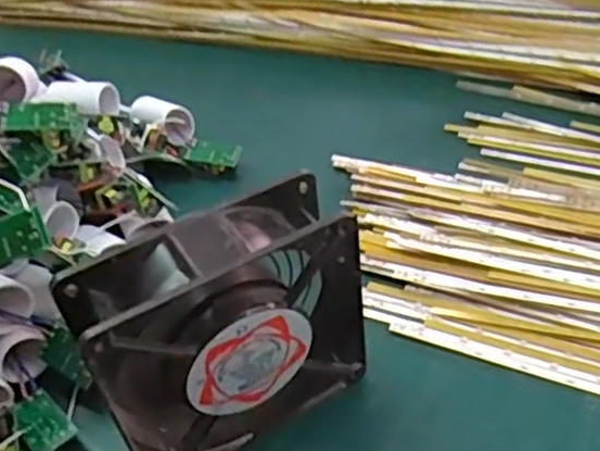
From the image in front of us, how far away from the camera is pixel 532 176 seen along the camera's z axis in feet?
1.51

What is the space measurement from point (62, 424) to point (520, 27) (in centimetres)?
46.3

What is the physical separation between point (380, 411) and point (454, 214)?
0.15 meters

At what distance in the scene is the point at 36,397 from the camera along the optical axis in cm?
37.9

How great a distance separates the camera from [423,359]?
1.261ft

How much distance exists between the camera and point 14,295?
1.290 ft

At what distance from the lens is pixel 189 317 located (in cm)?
30.5

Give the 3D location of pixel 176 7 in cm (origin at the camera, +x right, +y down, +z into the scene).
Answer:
(-11.1, -19.9, 67.3)

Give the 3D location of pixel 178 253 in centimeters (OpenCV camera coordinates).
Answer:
(-4.8, 1.1, 29.3)

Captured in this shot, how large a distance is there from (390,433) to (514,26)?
15.34 inches

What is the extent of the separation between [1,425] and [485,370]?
0.785 feet

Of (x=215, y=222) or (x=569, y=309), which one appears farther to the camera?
(x=569, y=309)

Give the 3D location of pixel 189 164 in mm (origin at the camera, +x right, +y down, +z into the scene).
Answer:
(-76, -42, 514)

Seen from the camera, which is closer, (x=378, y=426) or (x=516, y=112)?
(x=378, y=426)

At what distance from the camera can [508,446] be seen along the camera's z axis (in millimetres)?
339

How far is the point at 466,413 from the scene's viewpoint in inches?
14.02

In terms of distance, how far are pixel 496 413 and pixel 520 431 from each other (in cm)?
1.5

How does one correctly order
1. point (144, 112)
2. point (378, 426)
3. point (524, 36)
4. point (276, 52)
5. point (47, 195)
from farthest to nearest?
point (276, 52), point (524, 36), point (144, 112), point (47, 195), point (378, 426)

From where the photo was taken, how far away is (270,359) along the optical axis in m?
0.33

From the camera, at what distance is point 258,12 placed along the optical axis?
2.129ft

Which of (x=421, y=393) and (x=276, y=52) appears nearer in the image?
(x=421, y=393)

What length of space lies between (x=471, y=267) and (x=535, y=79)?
0.23 m

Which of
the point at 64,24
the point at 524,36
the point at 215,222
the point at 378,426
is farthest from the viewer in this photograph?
the point at 64,24
